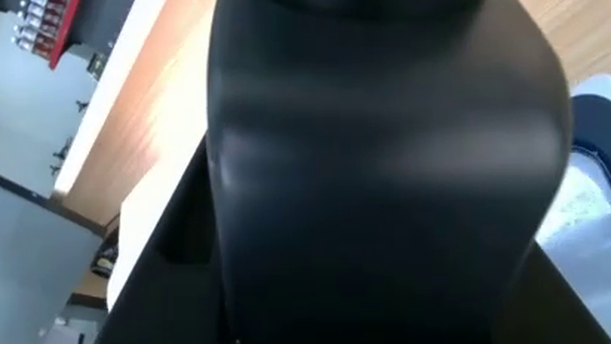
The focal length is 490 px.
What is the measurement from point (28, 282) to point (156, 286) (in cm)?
70.2

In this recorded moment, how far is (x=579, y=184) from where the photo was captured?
0.464 feet

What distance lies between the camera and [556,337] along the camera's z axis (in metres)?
0.074

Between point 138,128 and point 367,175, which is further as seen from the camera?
point 138,128

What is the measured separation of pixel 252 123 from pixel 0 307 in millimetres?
802

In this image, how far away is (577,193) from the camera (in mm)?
141

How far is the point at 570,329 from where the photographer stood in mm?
75

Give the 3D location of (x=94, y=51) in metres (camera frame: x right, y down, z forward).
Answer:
(-1.011, -0.578, 2.282)

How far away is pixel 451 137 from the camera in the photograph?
0.049 meters

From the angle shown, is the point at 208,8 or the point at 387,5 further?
the point at 208,8

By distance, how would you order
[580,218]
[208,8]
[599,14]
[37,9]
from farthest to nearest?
[37,9] → [208,8] → [599,14] → [580,218]

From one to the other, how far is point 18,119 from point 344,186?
4776 mm

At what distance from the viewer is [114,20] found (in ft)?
7.008

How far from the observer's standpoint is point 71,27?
2.124m

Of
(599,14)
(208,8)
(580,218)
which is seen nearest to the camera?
(580,218)

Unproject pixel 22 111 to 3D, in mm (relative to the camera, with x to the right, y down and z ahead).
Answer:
(-2422, -514, 4100)

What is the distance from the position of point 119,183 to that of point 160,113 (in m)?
0.172

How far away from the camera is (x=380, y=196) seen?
0.052 metres

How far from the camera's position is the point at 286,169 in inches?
1.97

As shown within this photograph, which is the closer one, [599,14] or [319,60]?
[319,60]

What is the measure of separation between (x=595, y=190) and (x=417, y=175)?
111 millimetres

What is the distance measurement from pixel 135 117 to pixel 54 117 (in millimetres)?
4045

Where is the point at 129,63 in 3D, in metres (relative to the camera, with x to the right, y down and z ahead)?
(-0.153, -0.095, 0.418)
